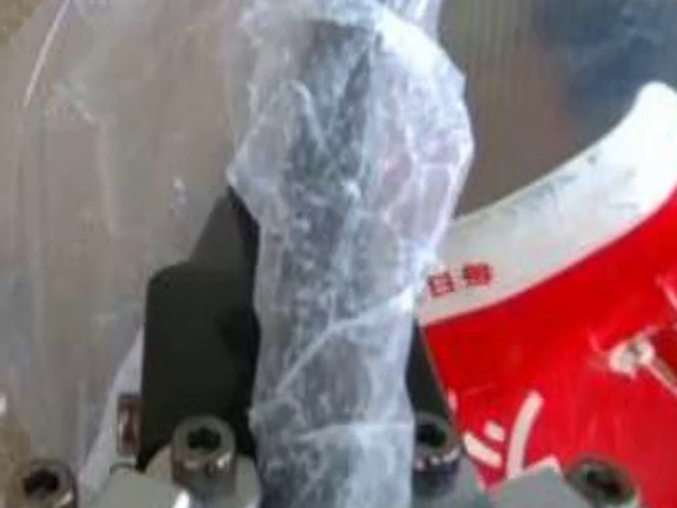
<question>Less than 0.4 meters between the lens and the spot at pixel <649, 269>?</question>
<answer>yes</answer>
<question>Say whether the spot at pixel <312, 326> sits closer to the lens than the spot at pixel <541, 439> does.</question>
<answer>yes</answer>
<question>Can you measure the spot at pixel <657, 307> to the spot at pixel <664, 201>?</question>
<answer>roughly 0.018 meters</answer>
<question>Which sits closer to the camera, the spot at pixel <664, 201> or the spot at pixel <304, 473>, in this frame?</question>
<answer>Closer: the spot at pixel <304, 473></answer>
